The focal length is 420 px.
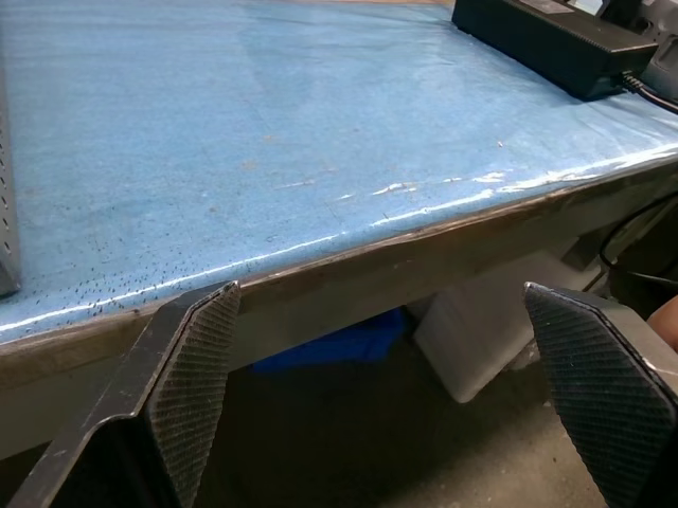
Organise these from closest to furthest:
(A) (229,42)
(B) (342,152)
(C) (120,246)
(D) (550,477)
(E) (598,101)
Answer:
1. (C) (120,246)
2. (B) (342,152)
3. (A) (229,42)
4. (E) (598,101)
5. (D) (550,477)

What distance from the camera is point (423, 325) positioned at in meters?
0.965

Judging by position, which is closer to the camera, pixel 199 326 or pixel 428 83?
pixel 199 326

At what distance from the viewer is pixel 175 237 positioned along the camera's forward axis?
0.186 m

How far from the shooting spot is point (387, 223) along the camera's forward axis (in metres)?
0.217

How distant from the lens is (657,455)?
6.2 cm

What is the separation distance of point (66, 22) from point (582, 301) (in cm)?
40.0

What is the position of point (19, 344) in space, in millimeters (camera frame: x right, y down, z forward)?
(-106, 30, 142)

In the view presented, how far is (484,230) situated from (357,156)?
94mm

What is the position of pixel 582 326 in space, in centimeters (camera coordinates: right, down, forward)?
(5.0, 1.4, 8.2)

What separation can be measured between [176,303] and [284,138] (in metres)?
0.189

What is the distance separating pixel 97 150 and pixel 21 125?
48mm

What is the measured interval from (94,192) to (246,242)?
0.078m

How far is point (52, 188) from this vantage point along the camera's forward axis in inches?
7.71

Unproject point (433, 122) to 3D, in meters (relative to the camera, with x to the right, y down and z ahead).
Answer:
(0.077, -0.098, 0.309)

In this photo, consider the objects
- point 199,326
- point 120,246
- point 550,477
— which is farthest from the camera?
point 550,477

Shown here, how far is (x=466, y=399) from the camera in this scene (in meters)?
0.920

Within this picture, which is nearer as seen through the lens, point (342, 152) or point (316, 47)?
point (342, 152)

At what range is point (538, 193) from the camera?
281 millimetres

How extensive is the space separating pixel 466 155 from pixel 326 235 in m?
0.136

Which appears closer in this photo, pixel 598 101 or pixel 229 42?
pixel 229 42

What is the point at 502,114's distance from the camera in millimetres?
344

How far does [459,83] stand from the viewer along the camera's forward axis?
0.377 meters
